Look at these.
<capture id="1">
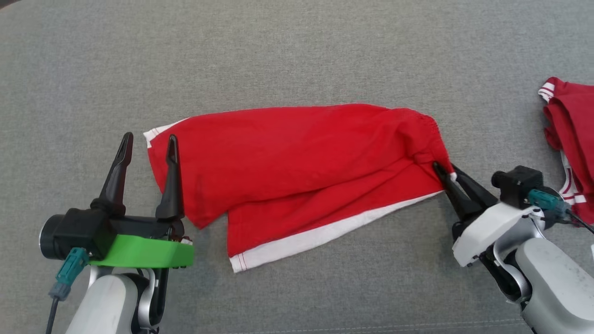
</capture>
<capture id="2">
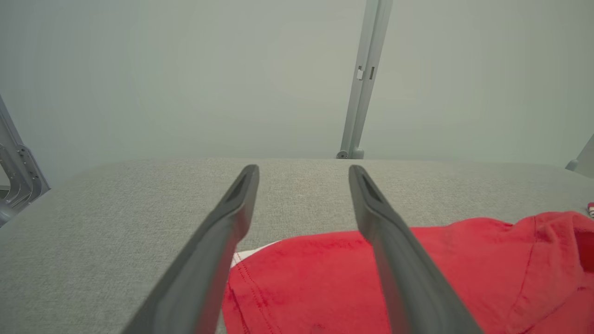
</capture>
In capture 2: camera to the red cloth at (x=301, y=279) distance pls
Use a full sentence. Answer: The distance between the lens and the red cloth at (x=301, y=279) is 19.2 cm.
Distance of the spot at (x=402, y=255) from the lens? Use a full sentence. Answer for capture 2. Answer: From where the picture was taken, the spot at (x=402, y=255) is about 6.5 cm away.
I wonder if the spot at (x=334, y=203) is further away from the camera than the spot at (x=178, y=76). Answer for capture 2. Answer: no
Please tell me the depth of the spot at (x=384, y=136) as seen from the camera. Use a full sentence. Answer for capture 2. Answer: Seen from the camera, the spot at (x=384, y=136) lies at a depth of 74.8 cm.
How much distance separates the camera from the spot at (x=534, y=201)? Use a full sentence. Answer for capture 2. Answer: The camera sees the spot at (x=534, y=201) at a depth of 34.4 cm.
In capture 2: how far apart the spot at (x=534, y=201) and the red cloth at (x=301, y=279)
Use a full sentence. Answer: distance from the spot at (x=534, y=201) to the red cloth at (x=301, y=279) is roughly 40.5 cm
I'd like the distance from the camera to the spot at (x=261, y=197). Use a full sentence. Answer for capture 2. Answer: The spot at (x=261, y=197) has a depth from the camera of 30.1 cm.
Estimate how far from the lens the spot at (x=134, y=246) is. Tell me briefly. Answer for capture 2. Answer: The camera depth at the spot at (x=134, y=246) is 22.5 cm.
